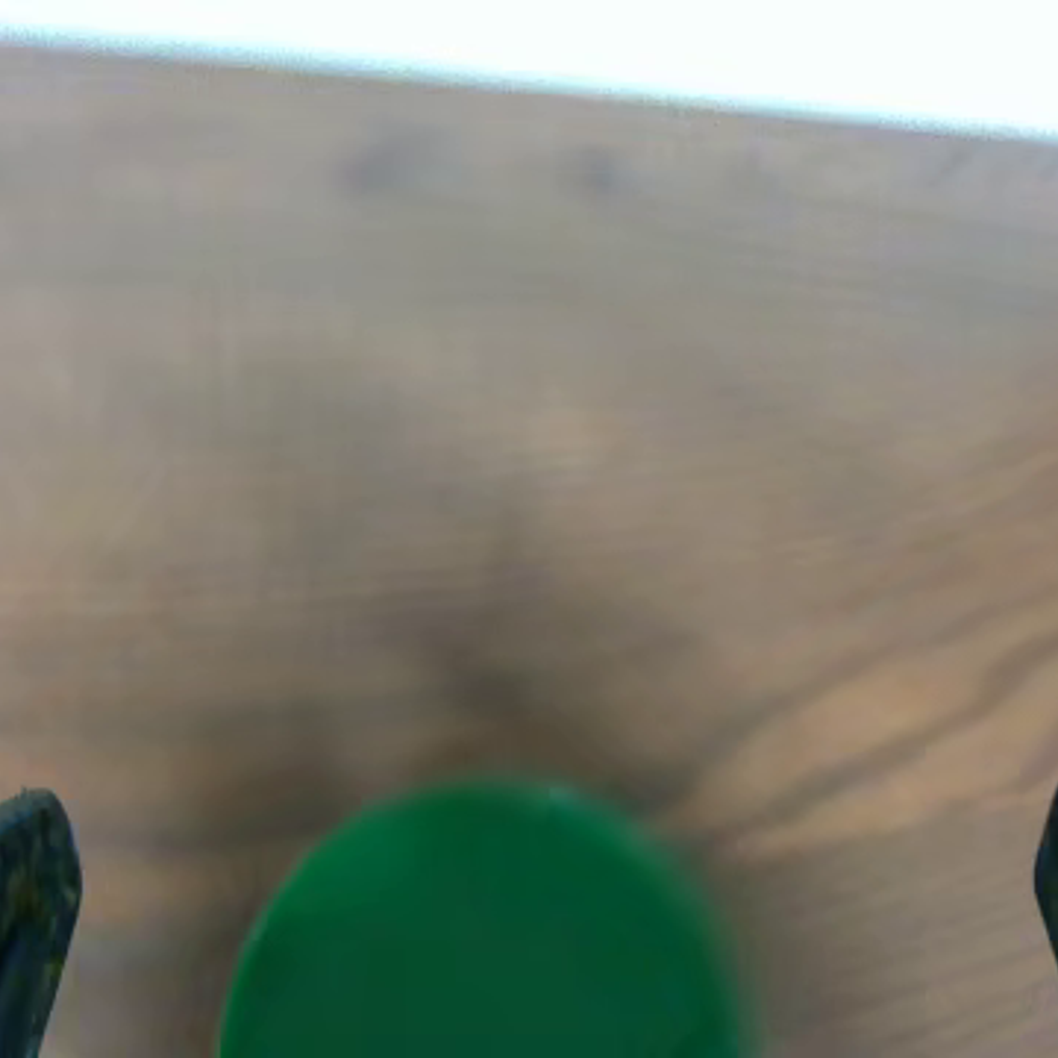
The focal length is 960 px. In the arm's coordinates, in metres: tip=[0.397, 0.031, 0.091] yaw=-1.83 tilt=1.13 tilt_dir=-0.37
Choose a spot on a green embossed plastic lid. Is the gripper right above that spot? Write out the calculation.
Green embossed plastic lid: at (486, 927)
Where the gripper would land: (486, 960)
Gap right in the image ≈ -0.001 m
Gap up in the image ≈ 0.004 m
Image right, in the arm's axes = (cos(yaw), sin(yaw)) = (cos(-1.83), sin(-1.83)) = (-0.256, -0.967)
Image up, in the arm's axes = (-sin(yaw), cos(yaw)) = (0.967, -0.256)
Move = gap right · image right + gap up · image up = -0.001 · (-0.256, -0.967) + 0.004 · (0.967, -0.256) = (0.004, 0.000) m
Goal = tip + move = (0.397, 0.031) + (0.004, 0.000) = (0.401, 0.031) m
Distance to move = √(0.004² + 0.000²) = 0.004 m
Lined up (within 0.02 m)? 0.004 < 0.02, so yes
